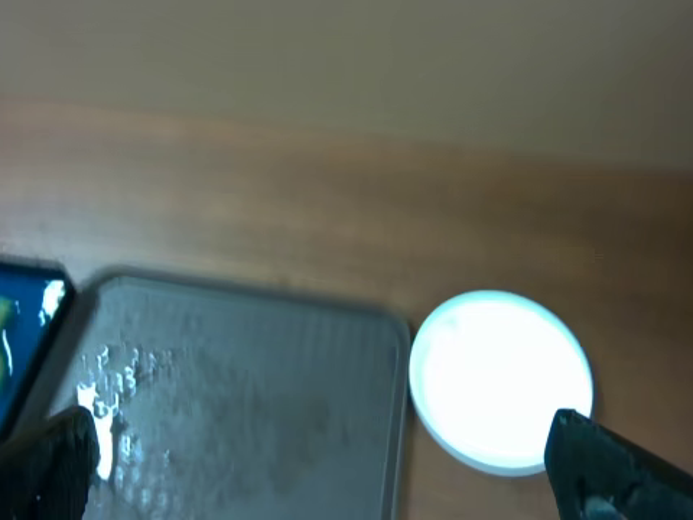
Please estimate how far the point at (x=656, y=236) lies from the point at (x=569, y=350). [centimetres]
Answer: My estimate is 23.1 cm.
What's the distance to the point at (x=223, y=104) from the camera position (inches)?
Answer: It's about 27.2 in away.
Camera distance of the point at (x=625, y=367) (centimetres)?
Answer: Around 53.4 cm.
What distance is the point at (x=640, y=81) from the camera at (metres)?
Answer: I'd say 0.561 m.
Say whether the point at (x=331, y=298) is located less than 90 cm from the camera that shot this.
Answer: yep
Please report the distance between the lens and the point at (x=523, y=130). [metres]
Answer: Roughly 0.652 m from the viewpoint.
